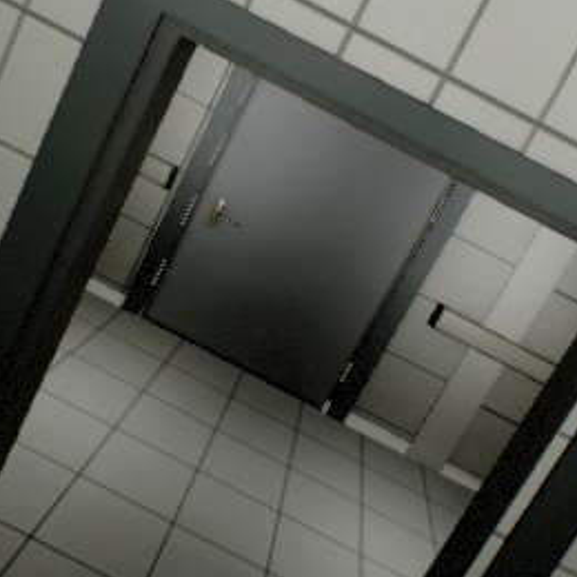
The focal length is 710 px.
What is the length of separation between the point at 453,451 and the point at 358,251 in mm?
1679

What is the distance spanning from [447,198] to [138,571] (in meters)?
3.07

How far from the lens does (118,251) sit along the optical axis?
17.2ft

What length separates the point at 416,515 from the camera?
4.64 m

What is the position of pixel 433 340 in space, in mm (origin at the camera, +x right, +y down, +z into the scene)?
(1058, 365, 5164)

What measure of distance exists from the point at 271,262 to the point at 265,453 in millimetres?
1382

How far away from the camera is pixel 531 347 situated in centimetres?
511

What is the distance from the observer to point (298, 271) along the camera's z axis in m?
5.12

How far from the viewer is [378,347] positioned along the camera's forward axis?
5191mm

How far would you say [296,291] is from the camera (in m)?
5.16

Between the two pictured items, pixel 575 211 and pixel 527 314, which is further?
pixel 527 314

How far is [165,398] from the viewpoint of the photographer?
4457 mm

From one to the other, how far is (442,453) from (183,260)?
239 centimetres

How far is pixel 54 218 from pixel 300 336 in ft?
11.5

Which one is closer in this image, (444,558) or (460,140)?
(460,140)

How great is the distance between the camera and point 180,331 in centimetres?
533

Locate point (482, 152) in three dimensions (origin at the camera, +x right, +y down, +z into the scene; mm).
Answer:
(476, -337, 1707)

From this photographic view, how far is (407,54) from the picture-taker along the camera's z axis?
169 centimetres

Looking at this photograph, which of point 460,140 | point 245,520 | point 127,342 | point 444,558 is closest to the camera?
point 460,140

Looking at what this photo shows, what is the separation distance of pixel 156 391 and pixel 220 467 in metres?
0.70

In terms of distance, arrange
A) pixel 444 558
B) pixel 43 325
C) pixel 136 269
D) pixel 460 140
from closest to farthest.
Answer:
pixel 460 140
pixel 43 325
pixel 444 558
pixel 136 269

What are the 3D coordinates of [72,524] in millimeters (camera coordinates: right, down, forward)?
(-922, 1000, 3135)

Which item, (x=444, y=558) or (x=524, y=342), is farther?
(x=524, y=342)
